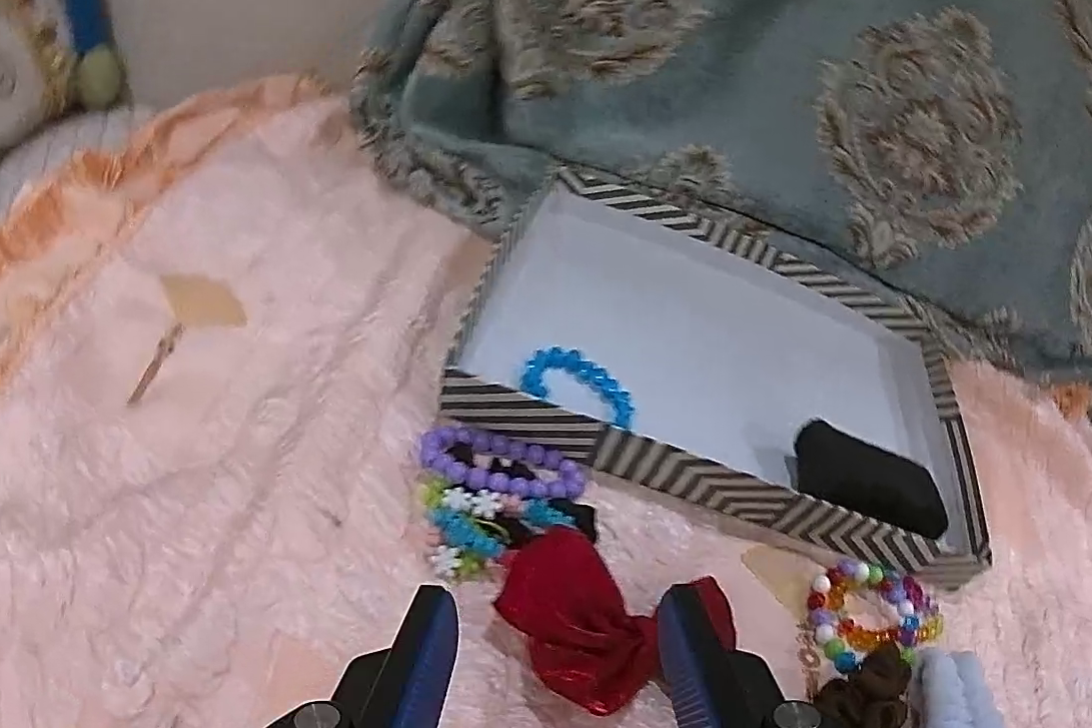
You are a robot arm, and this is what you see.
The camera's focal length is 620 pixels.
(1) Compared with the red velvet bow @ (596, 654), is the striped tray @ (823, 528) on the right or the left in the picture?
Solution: Right
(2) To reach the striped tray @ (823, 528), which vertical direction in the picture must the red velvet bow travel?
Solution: Up
